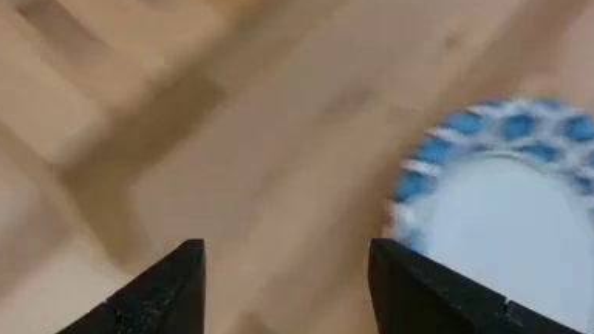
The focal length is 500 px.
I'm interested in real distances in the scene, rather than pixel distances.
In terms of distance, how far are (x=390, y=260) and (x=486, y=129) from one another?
0.797ft

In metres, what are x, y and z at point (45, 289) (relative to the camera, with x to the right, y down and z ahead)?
(-0.134, 0.066, 0.252)

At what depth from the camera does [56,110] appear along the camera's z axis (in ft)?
0.366

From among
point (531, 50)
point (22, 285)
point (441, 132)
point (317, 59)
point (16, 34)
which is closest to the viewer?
point (16, 34)

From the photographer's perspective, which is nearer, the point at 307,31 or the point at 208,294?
the point at 208,294

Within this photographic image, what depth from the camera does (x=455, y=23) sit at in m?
0.391

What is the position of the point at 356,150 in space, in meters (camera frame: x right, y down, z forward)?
(0.038, -0.010, 0.332)

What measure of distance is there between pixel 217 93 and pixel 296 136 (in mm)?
58

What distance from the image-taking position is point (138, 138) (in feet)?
0.973

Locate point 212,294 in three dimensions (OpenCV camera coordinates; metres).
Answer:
(-0.048, 0.072, 0.279)

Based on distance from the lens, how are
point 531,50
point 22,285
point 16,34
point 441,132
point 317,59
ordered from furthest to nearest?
point 531,50 → point 317,59 → point 441,132 → point 22,285 → point 16,34

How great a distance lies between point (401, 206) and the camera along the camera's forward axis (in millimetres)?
278

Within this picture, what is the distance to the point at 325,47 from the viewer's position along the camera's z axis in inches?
13.93

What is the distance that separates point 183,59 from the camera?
12.6 cm

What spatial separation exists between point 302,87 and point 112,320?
0.283 m

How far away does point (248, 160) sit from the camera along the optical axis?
0.311m

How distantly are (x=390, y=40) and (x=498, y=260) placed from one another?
6.54 inches

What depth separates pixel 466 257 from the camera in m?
0.323

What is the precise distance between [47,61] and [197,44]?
37 millimetres

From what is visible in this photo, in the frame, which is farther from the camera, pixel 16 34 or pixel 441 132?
pixel 441 132

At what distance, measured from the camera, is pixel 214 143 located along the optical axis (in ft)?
1.011

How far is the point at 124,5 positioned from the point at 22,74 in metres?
0.031
